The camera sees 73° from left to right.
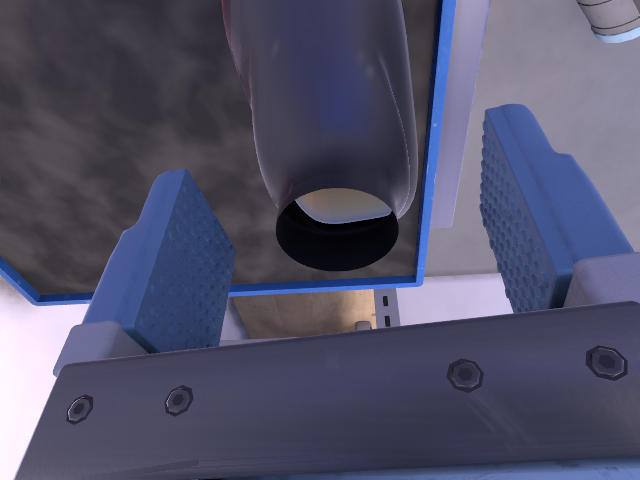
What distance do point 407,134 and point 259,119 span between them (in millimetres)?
55

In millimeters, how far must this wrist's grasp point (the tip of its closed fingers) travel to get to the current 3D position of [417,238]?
323

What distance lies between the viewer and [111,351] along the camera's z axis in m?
0.087

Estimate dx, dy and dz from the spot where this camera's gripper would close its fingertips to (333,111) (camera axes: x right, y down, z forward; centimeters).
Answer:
(-0.2, -2.0, -1.3)

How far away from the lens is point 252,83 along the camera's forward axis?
0.410 feet

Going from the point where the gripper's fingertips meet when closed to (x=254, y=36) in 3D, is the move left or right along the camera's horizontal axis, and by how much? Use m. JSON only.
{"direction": "left", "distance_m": 0.024}

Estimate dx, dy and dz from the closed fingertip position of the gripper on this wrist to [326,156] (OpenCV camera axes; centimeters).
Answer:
(-0.4, -0.8, -1.4)

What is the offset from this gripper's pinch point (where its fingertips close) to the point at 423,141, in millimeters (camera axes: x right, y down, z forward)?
(77, -64, 220)

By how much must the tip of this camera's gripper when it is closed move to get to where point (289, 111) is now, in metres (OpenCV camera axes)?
(-0.015, -0.021, -0.010)

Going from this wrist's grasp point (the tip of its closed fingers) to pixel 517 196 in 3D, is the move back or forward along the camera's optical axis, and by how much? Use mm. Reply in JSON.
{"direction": "back", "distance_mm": 39}

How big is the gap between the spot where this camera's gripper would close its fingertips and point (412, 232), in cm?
31.2

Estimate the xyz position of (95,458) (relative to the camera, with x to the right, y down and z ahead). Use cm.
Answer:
(-3.4, 3.3, 6.5)

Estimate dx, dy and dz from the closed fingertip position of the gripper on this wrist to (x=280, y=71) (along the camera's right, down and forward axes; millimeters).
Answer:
(-17, -31, -11)

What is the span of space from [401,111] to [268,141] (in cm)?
4.7

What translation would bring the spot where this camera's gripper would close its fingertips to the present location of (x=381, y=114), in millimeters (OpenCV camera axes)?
(11, -20, -11)

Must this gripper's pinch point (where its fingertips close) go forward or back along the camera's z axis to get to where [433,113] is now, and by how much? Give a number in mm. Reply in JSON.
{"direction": "forward", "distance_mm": 189}

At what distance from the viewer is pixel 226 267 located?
140 millimetres

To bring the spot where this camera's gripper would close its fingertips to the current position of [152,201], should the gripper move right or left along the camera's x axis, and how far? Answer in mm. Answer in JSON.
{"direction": "left", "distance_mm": 51}

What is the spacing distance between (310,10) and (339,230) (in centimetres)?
9.9

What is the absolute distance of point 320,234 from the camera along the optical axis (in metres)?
0.146
